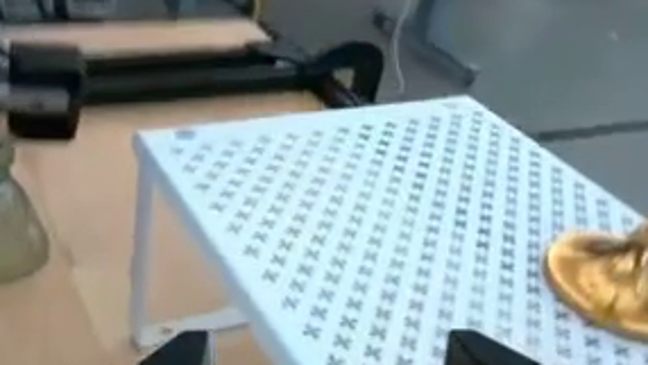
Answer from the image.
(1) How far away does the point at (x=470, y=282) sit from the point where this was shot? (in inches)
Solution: about 12.2 in
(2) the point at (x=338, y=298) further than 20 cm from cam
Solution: yes
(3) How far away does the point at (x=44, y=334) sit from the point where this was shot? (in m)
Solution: about 0.418 m
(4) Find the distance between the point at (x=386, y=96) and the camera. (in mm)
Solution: about 2845 mm
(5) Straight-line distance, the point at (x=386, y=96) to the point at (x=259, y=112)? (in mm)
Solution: about 2176 mm
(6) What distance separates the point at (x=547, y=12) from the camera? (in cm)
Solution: about 410.4 cm
